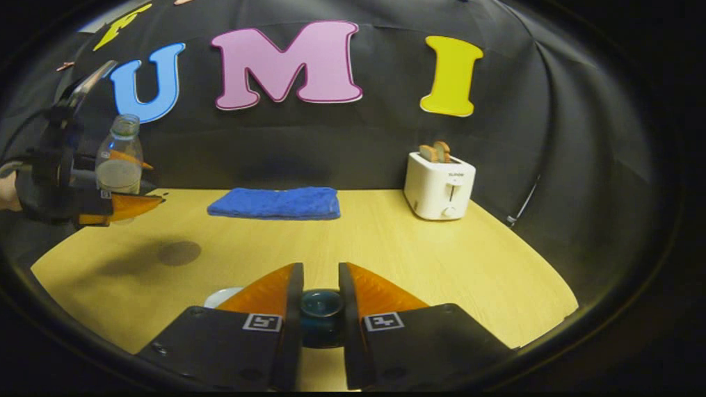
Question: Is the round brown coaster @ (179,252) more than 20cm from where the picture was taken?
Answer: Yep.

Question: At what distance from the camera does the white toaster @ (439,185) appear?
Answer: 45.8cm.

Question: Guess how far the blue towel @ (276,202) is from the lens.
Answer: 56.0cm.

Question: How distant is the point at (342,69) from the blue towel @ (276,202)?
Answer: 42.4cm.

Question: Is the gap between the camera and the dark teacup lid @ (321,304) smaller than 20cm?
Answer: Yep.

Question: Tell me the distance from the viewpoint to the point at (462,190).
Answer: 45.4cm.

